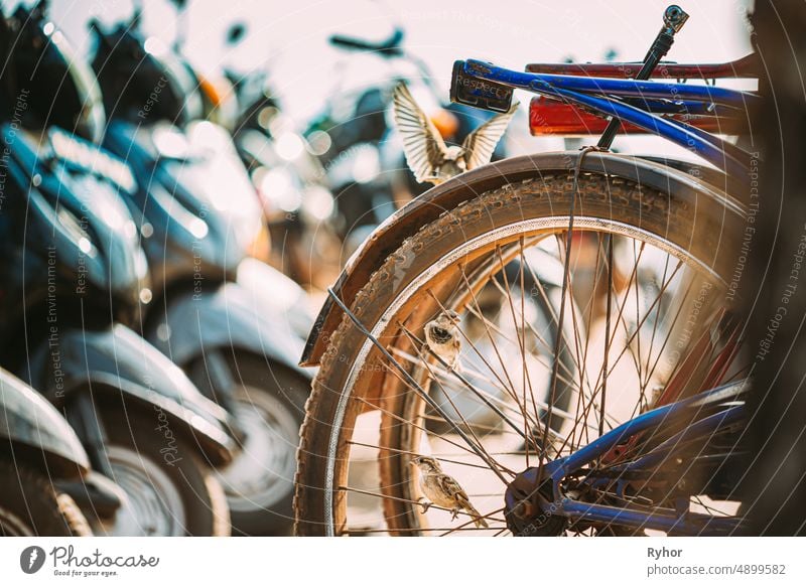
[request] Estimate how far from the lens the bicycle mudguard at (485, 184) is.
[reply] It's 1.37 m away.
